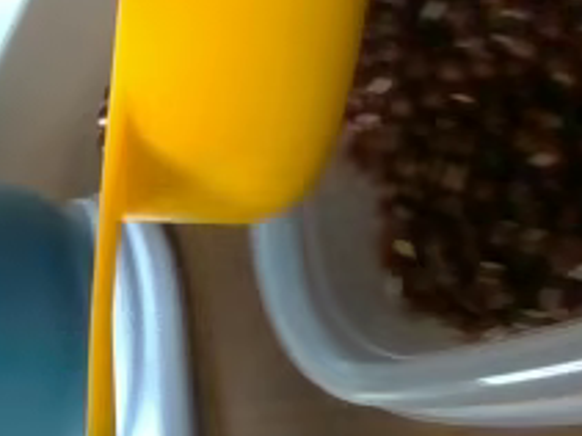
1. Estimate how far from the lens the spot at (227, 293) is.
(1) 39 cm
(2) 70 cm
(1) 39 cm
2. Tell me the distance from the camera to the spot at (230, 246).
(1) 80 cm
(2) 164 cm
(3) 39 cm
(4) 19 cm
(3) 39 cm
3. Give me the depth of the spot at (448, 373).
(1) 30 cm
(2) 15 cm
(2) 15 cm
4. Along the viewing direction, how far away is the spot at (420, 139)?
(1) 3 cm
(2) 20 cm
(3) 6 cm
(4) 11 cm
(2) 20 cm
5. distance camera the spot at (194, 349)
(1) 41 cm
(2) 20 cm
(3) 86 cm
(1) 41 cm
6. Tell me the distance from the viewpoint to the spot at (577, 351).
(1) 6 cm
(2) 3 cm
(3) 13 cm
(3) 13 cm
